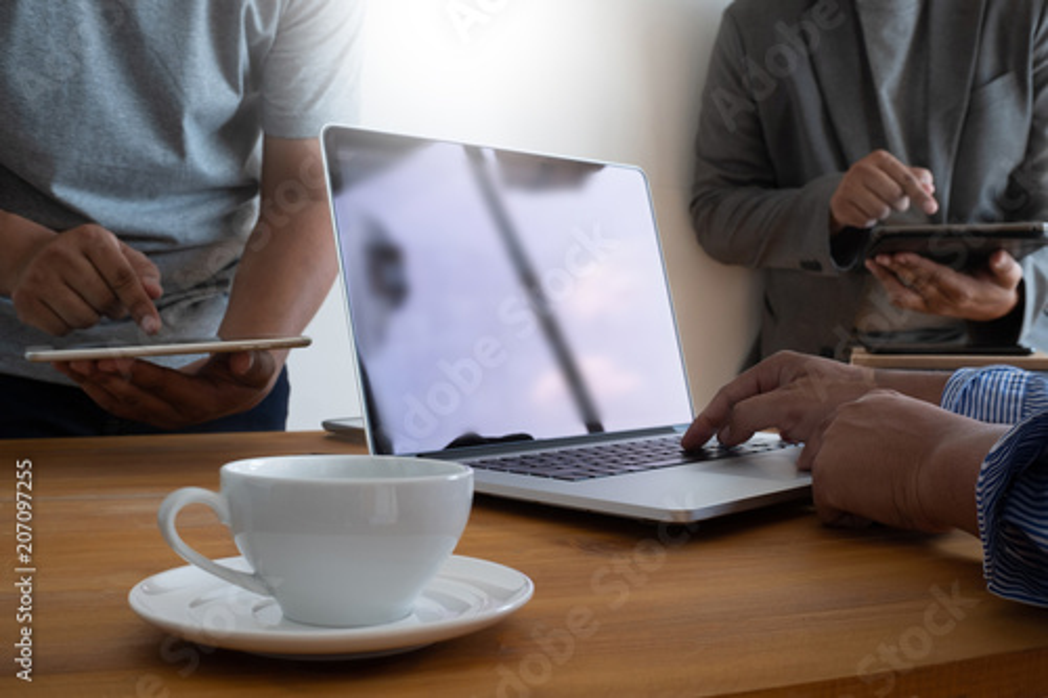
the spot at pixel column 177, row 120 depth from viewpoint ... 138.4 cm
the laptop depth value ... 113.4 cm
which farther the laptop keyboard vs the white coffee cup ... the laptop keyboard
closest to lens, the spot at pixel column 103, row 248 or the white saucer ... the white saucer
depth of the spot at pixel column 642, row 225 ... 126.0 cm
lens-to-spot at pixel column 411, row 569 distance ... 67.9 cm
